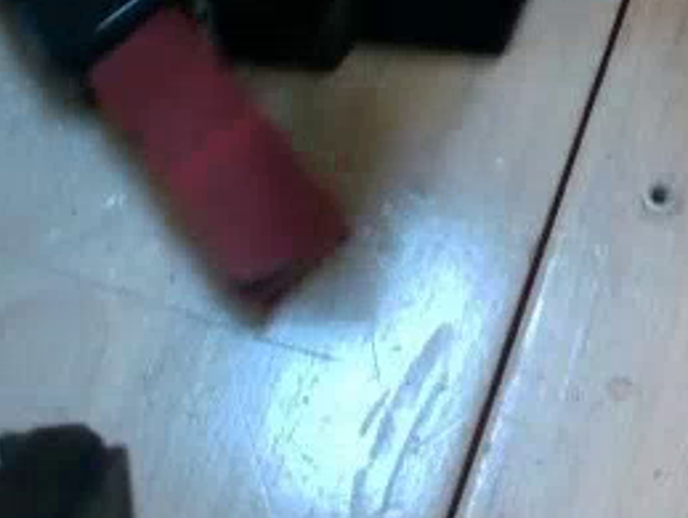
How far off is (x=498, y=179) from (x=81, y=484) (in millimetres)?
188

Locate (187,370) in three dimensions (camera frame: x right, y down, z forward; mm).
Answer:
(-27, 19, 277)

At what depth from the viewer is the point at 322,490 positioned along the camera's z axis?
275mm

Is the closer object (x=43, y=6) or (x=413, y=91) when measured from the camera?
(x=43, y=6)

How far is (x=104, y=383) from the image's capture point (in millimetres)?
276

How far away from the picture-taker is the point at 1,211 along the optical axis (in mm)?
280

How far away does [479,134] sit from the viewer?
0.941ft

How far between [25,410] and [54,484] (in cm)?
17.4

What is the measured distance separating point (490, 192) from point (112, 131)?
67 mm

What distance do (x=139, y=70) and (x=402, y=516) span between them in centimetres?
8.7

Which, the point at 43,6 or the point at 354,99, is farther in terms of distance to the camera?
the point at 354,99

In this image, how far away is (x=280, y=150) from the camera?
0.261 m

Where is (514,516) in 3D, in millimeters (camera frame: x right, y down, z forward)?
(29, 44, 275)

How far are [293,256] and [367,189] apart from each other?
0.109ft

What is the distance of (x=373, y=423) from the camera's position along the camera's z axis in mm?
277

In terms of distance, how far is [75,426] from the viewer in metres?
0.275

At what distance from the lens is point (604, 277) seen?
28.3 centimetres

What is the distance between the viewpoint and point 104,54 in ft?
0.856

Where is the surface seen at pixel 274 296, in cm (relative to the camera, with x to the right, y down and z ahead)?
(-1.2, 0.6, 28.0)

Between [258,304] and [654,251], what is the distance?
0.070 m

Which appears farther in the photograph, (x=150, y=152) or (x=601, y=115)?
(x=601, y=115)
